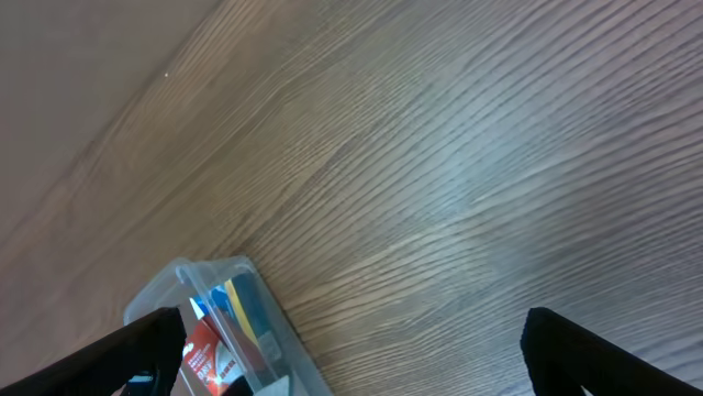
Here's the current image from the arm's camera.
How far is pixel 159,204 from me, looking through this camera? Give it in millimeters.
Around 518 mm.
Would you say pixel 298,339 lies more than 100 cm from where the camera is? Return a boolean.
False
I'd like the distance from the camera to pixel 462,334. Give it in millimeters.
Around 343 mm.
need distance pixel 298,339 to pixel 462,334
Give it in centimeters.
Around 19.3 cm.
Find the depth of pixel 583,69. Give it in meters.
Around 0.293 m.
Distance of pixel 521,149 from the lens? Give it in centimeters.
Around 31.5 cm.
